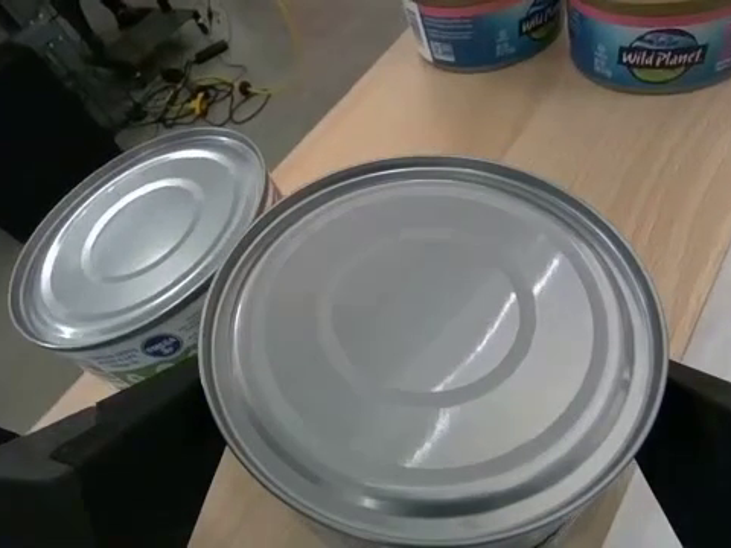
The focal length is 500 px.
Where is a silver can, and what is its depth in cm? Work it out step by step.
Position in the image: (434, 352)
Endpoints: (200, 352), (666, 352)
Size in the image = 666 - 200 = 466 px
Actual size ≈ 7.9 cm
Distance from the camera = focal length · actual size / size in the image = 500 · 7.9 / 466 = 8.5 cm
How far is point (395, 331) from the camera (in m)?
0.090
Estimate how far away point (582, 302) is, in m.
0.088
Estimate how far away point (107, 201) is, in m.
0.161
